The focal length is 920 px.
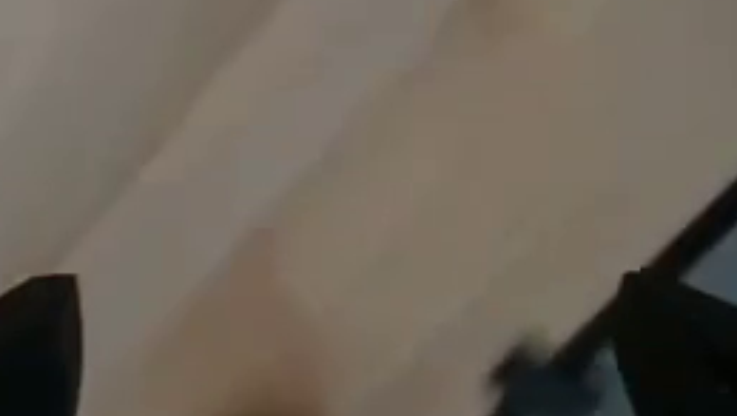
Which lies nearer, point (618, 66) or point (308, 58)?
point (308, 58)

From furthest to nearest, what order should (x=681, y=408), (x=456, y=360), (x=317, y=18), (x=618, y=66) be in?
(x=456, y=360)
(x=618, y=66)
(x=317, y=18)
(x=681, y=408)

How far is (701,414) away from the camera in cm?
9.3

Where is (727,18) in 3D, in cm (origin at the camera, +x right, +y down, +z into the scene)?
(12.3, -6.6, 32.8)

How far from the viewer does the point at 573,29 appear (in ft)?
1.017

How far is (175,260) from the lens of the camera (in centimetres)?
31.4

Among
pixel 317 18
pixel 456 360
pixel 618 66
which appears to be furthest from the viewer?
pixel 456 360

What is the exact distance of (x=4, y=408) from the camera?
0.261ft

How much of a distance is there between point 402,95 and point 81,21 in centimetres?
10.6

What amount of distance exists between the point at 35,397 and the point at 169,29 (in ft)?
0.633

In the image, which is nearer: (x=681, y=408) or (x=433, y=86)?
(x=681, y=408)

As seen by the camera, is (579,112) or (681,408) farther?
(579,112)

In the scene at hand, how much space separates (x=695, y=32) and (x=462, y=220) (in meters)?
0.104

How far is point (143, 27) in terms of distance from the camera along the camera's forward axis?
262 millimetres

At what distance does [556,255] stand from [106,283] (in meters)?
0.172

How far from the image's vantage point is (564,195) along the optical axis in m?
0.352

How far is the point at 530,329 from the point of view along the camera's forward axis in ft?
1.280

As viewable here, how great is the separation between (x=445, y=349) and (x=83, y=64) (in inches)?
7.56

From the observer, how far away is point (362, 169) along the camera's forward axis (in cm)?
31.6

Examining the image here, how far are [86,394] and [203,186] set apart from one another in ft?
0.320

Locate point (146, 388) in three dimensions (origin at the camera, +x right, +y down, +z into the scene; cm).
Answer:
(-8.4, 6.8, 34.5)

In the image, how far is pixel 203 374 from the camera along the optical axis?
1.145 feet

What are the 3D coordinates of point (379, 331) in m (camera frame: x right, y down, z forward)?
(0.003, 0.048, 0.364)
